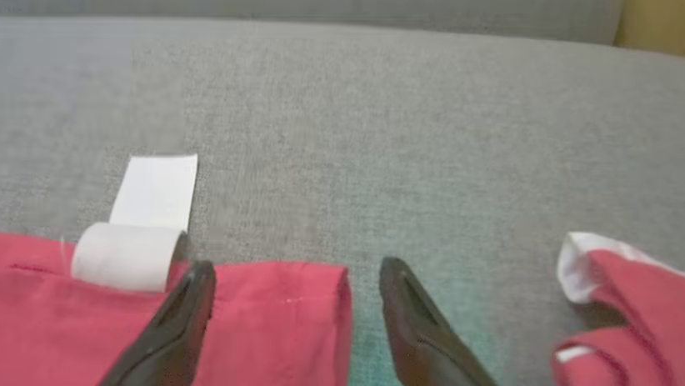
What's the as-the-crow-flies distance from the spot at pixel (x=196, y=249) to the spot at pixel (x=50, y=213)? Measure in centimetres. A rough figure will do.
5 centimetres.
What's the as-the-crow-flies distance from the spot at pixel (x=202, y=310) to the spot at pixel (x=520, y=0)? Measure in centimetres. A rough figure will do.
33 centimetres.
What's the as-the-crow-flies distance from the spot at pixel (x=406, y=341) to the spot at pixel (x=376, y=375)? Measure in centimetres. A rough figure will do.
3 centimetres.
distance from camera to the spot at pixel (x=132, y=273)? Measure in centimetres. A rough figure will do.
11 centimetres.
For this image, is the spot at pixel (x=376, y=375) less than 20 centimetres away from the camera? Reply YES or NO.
YES.
